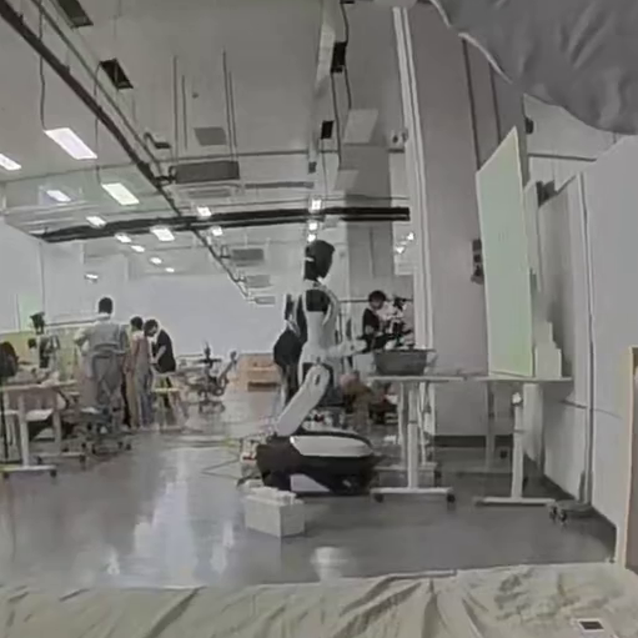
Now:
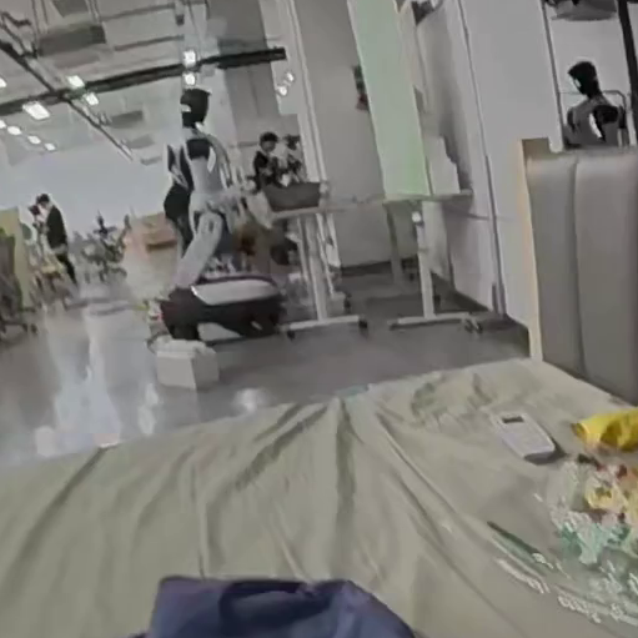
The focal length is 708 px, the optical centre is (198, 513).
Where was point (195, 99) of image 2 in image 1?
[320, 253]
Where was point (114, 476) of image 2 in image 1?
[207, 621]
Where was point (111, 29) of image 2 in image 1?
[246, 166]
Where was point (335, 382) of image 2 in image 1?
[421, 557]
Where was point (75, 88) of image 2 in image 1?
[203, 218]
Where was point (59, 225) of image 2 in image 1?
[168, 350]
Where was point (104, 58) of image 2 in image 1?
[235, 193]
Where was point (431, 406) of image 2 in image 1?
[515, 600]
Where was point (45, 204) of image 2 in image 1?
[153, 326]
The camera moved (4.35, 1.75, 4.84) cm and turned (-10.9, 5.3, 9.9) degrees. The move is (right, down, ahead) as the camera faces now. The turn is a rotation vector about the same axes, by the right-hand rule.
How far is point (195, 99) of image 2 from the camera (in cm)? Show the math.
In image 1: (320, 253)
Lens distortion: too large to triangulate
Estimated depth ≈ 369.6 cm
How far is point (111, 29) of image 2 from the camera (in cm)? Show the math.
In image 1: (246, 166)
Lens distortion: too large to triangulate
Estimated depth ≈ 672.5 cm
